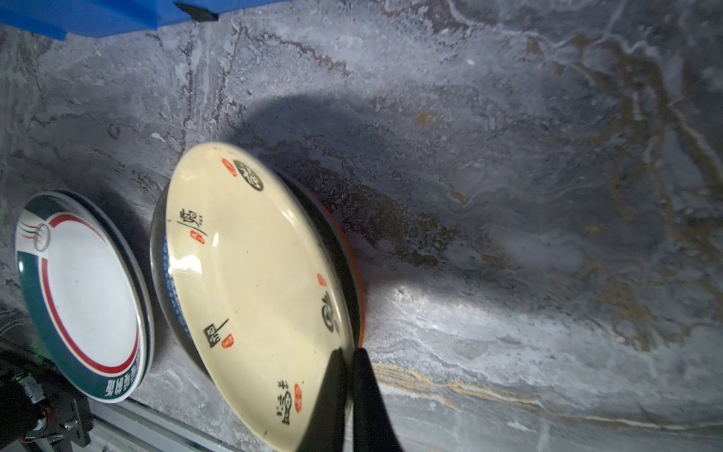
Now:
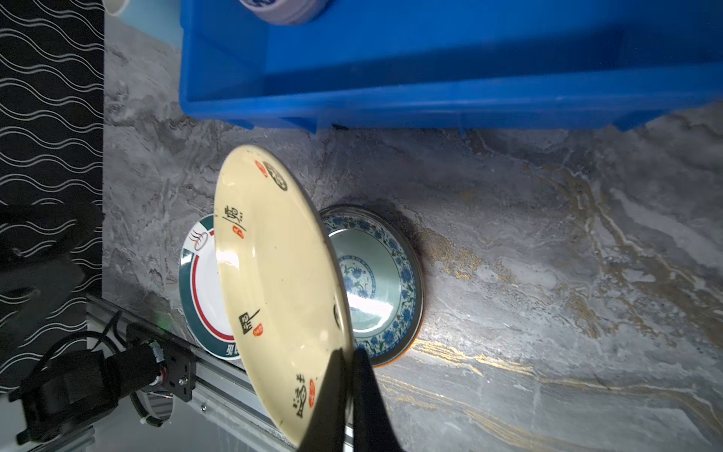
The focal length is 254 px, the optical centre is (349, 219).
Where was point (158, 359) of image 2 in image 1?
[35, 399]
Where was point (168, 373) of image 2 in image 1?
[54, 414]
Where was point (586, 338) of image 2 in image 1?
[631, 351]
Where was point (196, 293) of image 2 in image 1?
[56, 312]
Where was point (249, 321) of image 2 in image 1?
moved
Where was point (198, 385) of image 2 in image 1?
[96, 425]
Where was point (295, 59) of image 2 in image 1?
out of view
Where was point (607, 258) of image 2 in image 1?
[684, 211]
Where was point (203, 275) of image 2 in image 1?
[61, 288]
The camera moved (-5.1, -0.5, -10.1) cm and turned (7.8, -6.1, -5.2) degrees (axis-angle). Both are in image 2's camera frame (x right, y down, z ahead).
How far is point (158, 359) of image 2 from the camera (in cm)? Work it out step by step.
Same point in image 1: (35, 399)
Lens distortion: small, but non-square pixels can throw off triangulation
Depth by eye ≈ 41.6 cm
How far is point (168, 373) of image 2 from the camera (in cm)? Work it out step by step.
Same point in image 1: (54, 414)
Lens distortion: small, but non-square pixels can throw off triangulation
Depth by eye ≈ 41.7 cm
